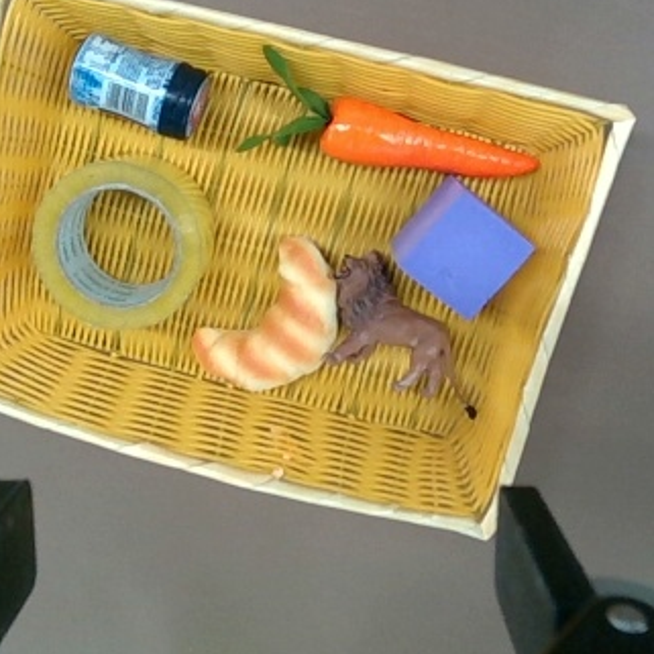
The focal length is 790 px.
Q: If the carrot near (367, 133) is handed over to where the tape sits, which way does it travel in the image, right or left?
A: left
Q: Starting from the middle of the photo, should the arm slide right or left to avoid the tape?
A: right
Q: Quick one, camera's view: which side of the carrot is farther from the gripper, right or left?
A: right
